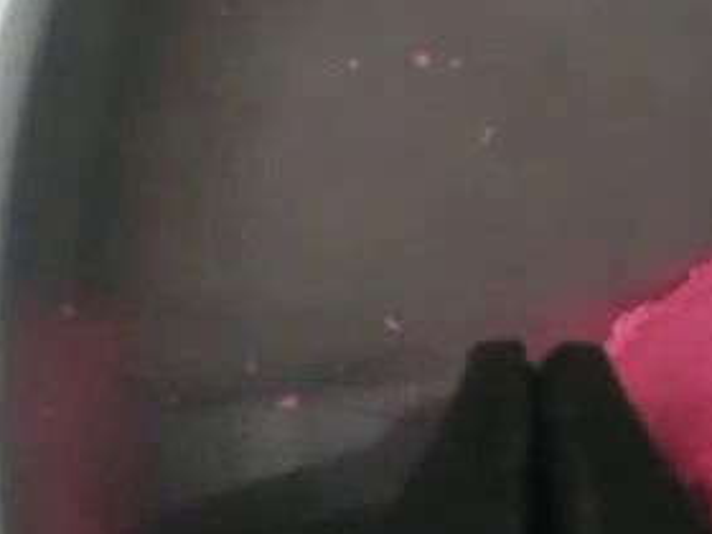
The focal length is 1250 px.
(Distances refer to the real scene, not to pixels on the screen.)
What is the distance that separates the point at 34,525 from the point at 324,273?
40mm

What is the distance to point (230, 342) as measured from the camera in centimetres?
14.8

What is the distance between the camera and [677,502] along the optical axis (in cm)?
8.8

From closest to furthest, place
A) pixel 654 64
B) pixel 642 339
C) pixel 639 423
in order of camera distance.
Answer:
pixel 639 423 < pixel 642 339 < pixel 654 64

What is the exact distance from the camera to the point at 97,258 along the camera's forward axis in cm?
14.2

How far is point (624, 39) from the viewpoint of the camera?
16.1 centimetres

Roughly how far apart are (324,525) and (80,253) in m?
0.041

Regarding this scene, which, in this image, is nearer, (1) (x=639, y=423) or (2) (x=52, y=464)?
(1) (x=639, y=423)

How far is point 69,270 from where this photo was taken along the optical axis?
14.0cm

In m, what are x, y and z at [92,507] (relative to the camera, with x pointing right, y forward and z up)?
(-0.027, 0.141, -0.025)

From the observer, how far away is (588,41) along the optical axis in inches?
6.30

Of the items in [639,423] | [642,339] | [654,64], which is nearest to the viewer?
[639,423]

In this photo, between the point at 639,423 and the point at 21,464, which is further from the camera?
the point at 21,464

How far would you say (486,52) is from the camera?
6.19 inches

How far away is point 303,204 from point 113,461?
0.114ft

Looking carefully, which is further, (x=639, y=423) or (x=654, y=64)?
(x=654, y=64)

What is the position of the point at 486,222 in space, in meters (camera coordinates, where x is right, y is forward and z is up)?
(0.016, 0.156, 0.005)

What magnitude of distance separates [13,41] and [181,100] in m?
0.019

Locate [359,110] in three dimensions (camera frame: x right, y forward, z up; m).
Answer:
(0.000, 0.153, 0.019)

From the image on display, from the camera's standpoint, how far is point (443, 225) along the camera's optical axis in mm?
155

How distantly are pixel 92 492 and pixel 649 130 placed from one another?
7.9 cm

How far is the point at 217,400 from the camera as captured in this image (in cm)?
14.7

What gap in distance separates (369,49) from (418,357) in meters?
0.038
